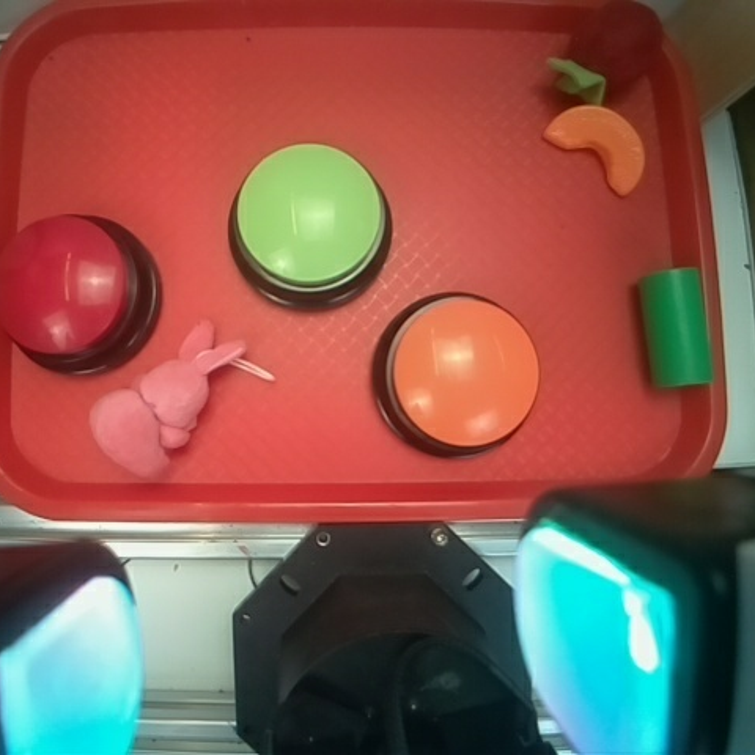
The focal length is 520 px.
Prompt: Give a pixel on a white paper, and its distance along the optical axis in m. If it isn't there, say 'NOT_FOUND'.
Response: NOT_FOUND

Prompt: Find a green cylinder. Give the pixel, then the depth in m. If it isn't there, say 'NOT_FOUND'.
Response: column 673, row 326, 0.26 m

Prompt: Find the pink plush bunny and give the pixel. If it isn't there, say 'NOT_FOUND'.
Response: column 159, row 406

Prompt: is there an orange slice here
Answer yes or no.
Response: yes

